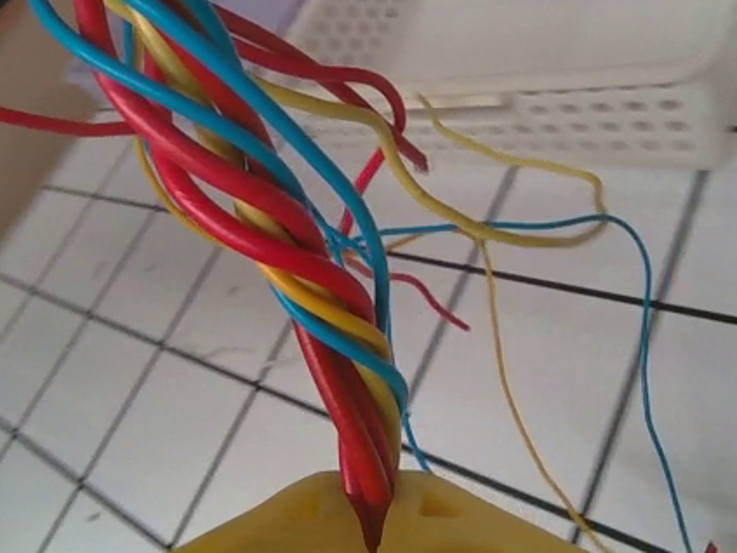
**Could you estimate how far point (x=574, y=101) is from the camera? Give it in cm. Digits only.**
31.0

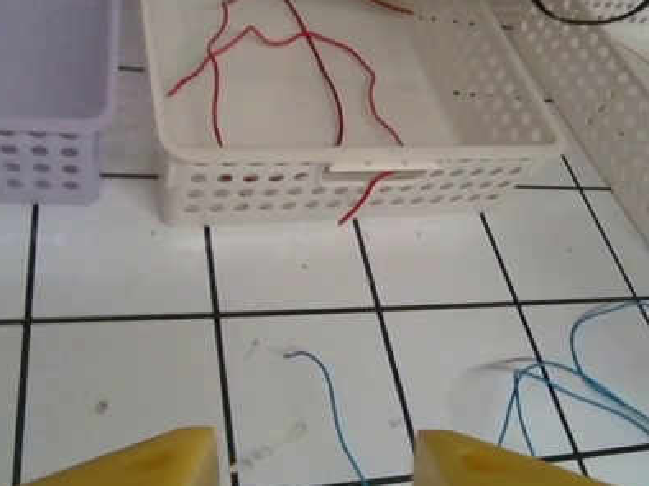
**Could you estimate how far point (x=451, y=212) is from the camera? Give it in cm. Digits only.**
46.0

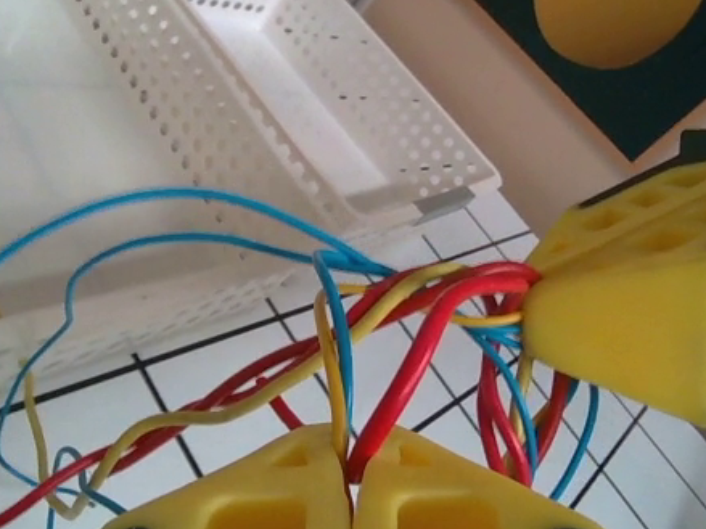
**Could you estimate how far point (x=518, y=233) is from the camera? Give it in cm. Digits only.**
67.4

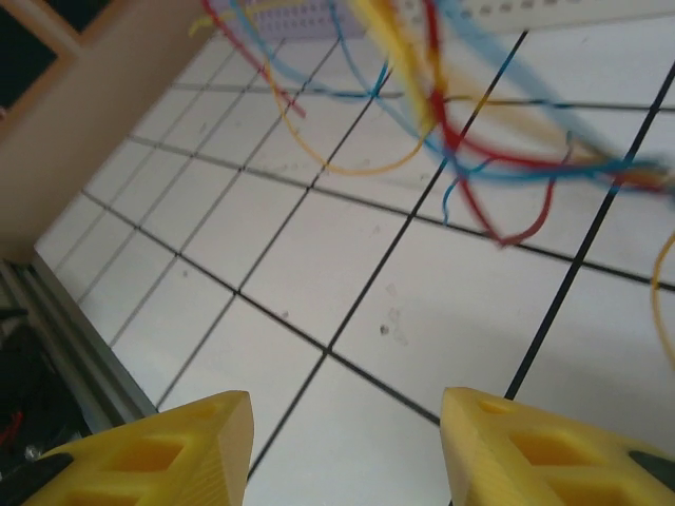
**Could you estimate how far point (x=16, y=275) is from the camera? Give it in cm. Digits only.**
55.5

